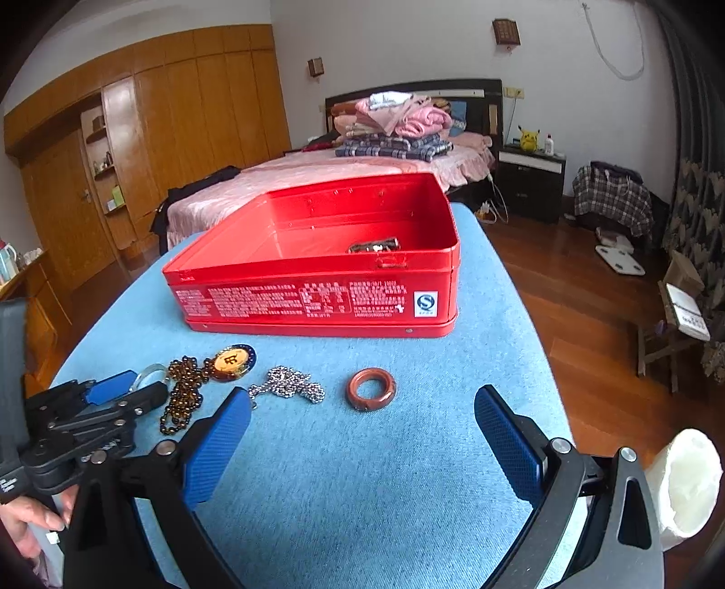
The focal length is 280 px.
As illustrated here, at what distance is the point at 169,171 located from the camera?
2.26 metres

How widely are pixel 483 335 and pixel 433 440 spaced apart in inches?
3.53

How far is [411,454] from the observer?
0.13 meters

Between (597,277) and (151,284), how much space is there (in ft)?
5.47

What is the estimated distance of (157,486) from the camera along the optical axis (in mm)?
45

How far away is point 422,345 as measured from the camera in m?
0.19

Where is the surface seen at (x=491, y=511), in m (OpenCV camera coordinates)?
(0.061, 0.096, 0.095)

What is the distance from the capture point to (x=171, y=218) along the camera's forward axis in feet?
4.54

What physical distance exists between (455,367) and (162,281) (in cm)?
41.6

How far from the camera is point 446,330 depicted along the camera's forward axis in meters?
0.19

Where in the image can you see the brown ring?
[370, 388]

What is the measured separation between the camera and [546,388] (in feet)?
0.47

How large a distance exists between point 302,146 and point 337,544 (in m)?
3.94

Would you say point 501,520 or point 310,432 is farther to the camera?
point 310,432

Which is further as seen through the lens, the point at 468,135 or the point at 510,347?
the point at 468,135

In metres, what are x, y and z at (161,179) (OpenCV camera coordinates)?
(-2.211, -1.419, 2.219)

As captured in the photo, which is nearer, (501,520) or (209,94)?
(501,520)

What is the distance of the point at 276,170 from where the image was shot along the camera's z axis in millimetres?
1454
